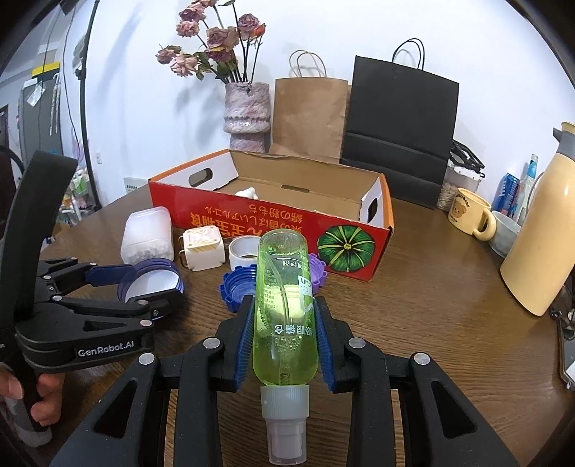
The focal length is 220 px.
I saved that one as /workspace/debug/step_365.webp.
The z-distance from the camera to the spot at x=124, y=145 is 87.6 cm.
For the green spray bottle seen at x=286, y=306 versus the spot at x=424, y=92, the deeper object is the spot at x=424, y=92.
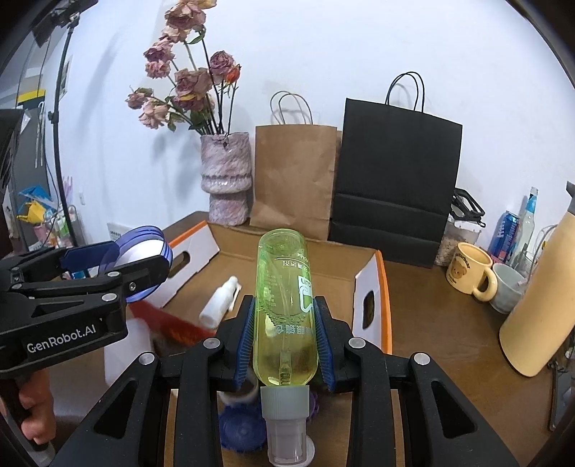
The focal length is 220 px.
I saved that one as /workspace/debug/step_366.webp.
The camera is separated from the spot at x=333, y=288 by 35.9 cm.
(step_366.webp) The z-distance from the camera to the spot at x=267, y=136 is 48.9 cm.
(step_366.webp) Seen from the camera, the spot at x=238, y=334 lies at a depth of 8.2 cm.
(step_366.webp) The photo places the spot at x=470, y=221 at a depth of 35.3 cm.
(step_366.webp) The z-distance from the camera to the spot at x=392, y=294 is 34.7 cm.
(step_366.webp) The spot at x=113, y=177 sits 78.3 cm from the camera.
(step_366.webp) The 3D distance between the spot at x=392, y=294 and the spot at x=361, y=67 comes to 50.5 cm.
